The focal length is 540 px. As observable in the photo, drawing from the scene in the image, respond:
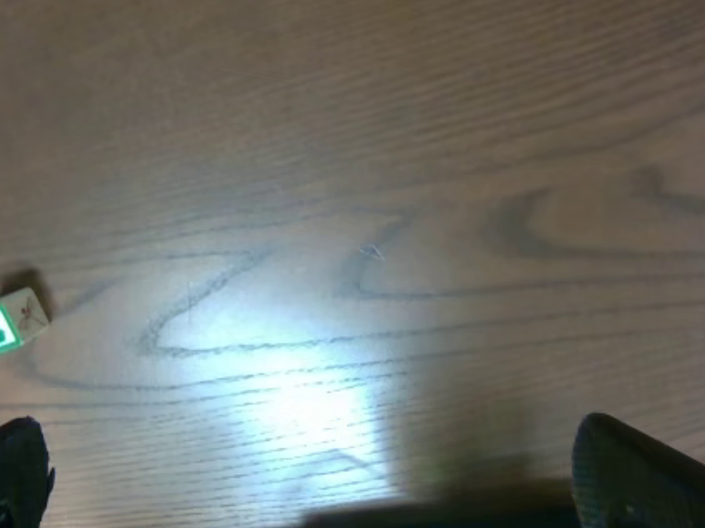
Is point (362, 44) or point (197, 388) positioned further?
point (197, 388)

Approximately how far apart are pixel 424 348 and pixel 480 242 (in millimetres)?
73

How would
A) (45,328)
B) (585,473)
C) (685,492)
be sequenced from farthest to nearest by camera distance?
1. (45,328)
2. (585,473)
3. (685,492)

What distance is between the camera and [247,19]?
289 millimetres

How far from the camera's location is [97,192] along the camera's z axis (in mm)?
319

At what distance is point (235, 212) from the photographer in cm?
31.8

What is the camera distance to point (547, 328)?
33.0cm

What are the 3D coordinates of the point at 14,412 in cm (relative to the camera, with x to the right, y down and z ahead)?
(-24.3, 10.7, 36.6)

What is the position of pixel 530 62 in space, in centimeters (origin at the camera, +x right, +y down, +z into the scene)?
(9.2, -10.5, 29.0)

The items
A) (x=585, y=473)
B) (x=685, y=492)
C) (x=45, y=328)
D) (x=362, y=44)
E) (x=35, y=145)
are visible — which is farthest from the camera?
(x=45, y=328)

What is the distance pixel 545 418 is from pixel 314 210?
0.19 m

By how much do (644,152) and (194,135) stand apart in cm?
24.7

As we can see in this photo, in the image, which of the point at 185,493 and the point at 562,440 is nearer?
the point at 562,440

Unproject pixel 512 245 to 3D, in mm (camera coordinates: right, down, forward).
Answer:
(90, -11, 317)

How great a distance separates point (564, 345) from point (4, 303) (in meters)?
0.34

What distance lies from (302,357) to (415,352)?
0.232 feet

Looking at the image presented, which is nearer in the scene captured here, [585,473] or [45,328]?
[585,473]

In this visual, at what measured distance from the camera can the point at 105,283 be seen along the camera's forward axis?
335mm

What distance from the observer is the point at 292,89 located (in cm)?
29.8

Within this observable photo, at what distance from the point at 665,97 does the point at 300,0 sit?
19.6 cm

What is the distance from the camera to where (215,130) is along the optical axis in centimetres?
30.6

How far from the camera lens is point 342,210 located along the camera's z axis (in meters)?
0.32

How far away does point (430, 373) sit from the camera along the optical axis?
0.34m
